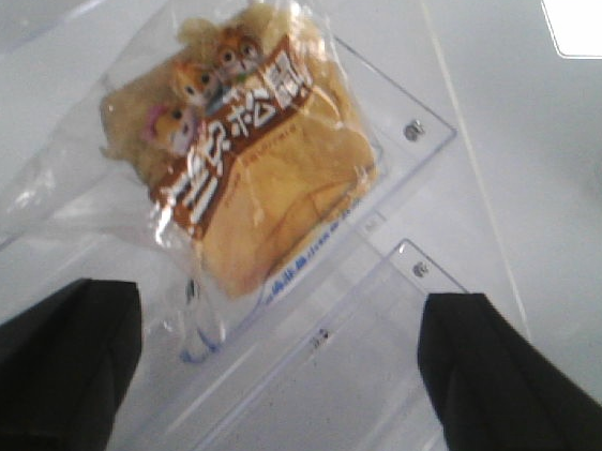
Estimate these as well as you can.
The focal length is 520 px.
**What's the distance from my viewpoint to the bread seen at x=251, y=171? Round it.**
17 cm

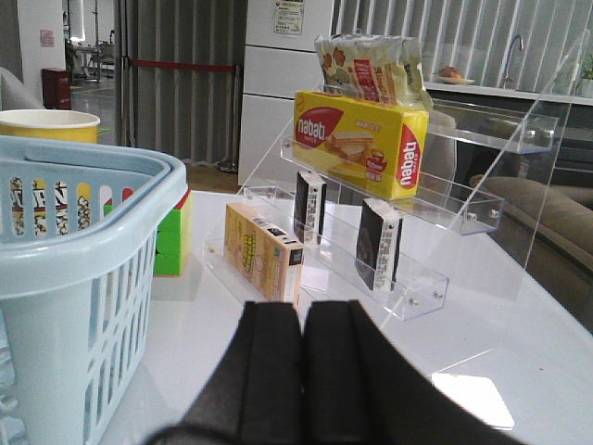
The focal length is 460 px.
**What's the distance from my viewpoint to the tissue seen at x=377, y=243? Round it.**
41 cm

